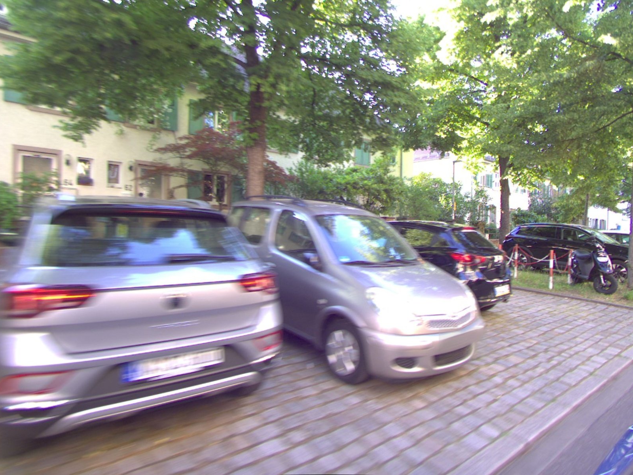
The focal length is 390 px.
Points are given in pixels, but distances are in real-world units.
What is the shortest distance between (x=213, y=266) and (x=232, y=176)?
1227 centimetres

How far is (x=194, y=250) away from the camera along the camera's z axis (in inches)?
108

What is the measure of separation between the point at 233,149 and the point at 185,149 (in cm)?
161

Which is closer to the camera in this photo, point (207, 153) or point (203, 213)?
point (203, 213)

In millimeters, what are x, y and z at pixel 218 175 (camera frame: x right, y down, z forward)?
(-4001, -2453, 16225)

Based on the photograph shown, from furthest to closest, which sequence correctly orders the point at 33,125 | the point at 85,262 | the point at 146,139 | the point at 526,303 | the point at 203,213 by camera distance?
1. the point at 146,139
2. the point at 33,125
3. the point at 526,303
4. the point at 203,213
5. the point at 85,262

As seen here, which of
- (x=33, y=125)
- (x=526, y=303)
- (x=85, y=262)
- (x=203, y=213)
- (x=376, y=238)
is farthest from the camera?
(x=33, y=125)

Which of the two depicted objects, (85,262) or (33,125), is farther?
(33,125)

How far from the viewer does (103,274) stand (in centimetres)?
214

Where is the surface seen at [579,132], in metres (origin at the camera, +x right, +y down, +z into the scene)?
(7.06, -2.71, 10.34)

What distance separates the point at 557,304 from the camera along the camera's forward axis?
7233 mm

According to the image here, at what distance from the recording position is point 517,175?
57.6ft

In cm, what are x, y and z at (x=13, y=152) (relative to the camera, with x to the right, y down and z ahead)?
(-944, -254, 1246)

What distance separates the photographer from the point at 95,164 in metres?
13.8

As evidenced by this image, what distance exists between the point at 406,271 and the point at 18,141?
45.2 feet

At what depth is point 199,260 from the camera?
2.50 metres

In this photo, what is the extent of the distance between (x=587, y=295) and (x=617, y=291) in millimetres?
1103

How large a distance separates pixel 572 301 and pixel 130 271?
840cm

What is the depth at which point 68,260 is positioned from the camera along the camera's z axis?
2220mm

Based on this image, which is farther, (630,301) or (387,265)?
(630,301)

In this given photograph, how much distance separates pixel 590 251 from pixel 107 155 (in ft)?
49.5

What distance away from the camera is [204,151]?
13.0 metres

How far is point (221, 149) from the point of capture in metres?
13.6
